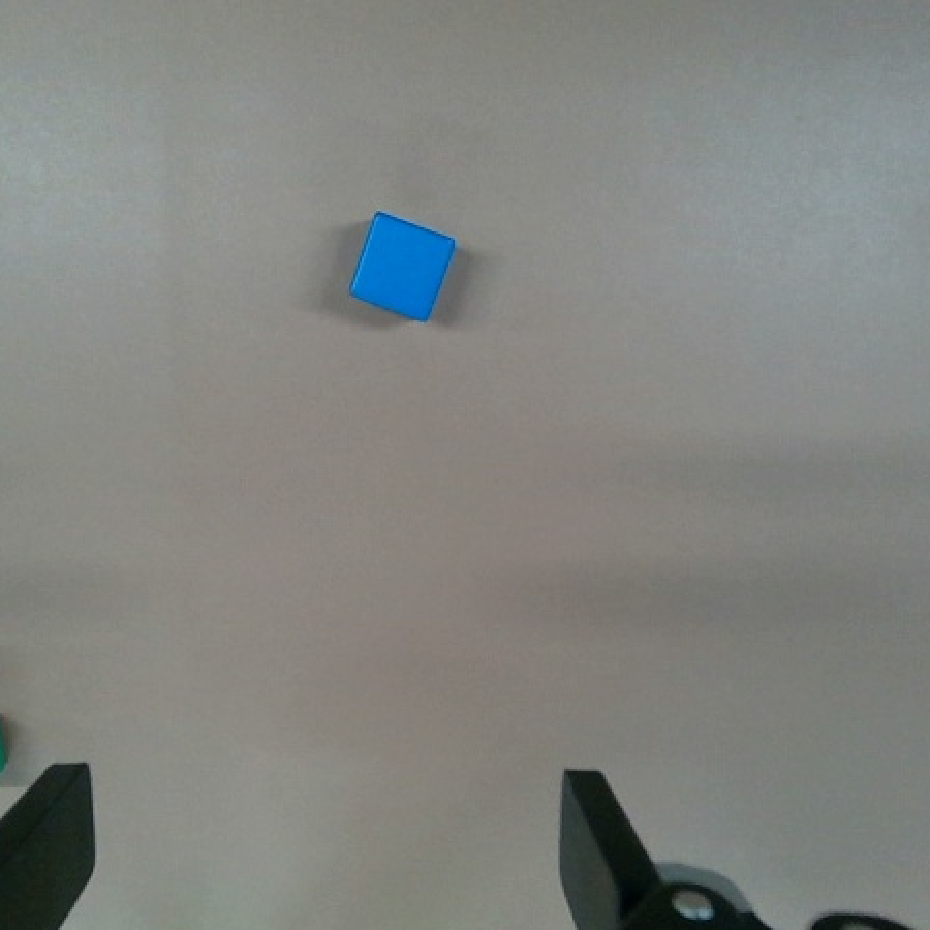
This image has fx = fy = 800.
the small matte bright blue cube at <408, 257> L/R of the fingertips: Right.
fingers to the small matte bright blue cube at <408, 257> forward along the approach axis: 0.318 meters.
